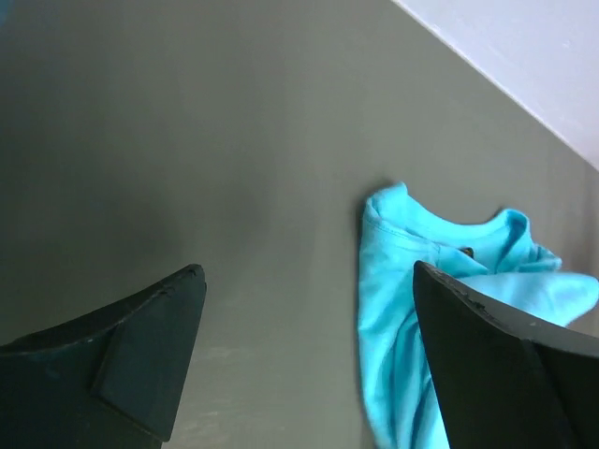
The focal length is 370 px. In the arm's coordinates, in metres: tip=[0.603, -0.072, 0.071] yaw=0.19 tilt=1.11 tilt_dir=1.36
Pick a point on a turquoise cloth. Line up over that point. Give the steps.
Turquoise cloth: pixel (556, 299)
Where the gripper would land: (252, 270)
Gap right in the picture ~ 0.222 m
Gap up in the picture ~ -0.024 m
Picture right, in the arm's axes = (cos(yaw), sin(yaw)) = (cos(0.19), sin(0.19)) = (0.982, 0.189)
Picture up, in the arm's axes = (-sin(yaw), cos(yaw)) = (-0.189, 0.982)
Move = gap right * picture right + gap up * picture up = 0.222 * (0.982, 0.189) + (-0.024) * (-0.189, 0.982) = (0.223, 0.018) m
Goal = tip + move = (0.603, -0.072) + (0.223, 0.018) = (0.826, -0.054) m
Length of the move = sqrt(0.223**2 + 0.018**2) = 0.224 m
Lined up to begin with (within 0.02 m)? 0.224 >= 0.02, so no
